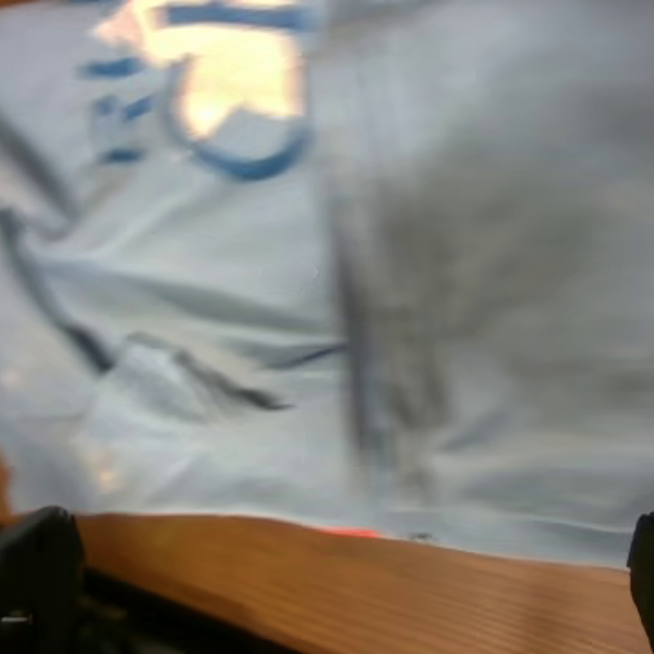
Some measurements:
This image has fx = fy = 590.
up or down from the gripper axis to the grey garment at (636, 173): up
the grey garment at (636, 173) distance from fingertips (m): 0.133
